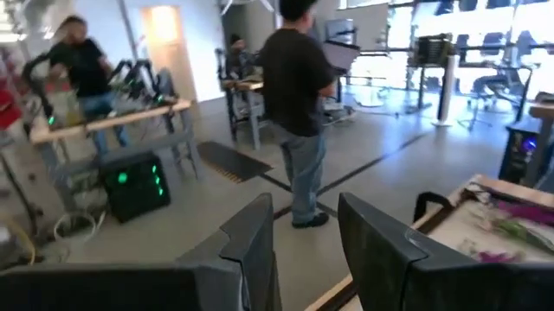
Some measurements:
**Question:** How far apart are point [162, 247] and the table at [251, 85] in real space, point to point? Answer in a sentence.
**Answer:** The real-world distance between point [162, 247] and the table at [251, 85] is approximately 213 centimetres.

**Question:** What's the distance from my viewpoint to point [123, 218]? Answer in a sentence.
**Answer:** From where the picture was taken, point [123, 218] is about 252 centimetres away.

**Question:** How far away from the viewer does point [312, 276] sit? Answer in a sentence.
**Answer:** Point [312, 276] appears at a camera distance of 174 centimetres.

**Question:** At what distance from the camera does the table at [251, 85] appear? Answer in a sentence.
**Answer:** In this image, the depth of the table at [251, 85] is roughly 346 centimetres.

**Question:** What's the camera's distance to point [538, 139]? Answer in a sentence.
**Answer:** Point [538, 139] is at a depth of 178 centimetres.

**Question:** Taking depth into account, what's the distance between point [538, 139] and point [342, 64]? Answer in a sentence.
**Answer:** The Euclidean distance from point [538, 139] to point [342, 64] measures 135 centimetres.

**Question:** depth of point [342, 64]
Answer in a sentence.
**Answer:** Measured from the camera, point [342, 64] is 195 centimetres away.

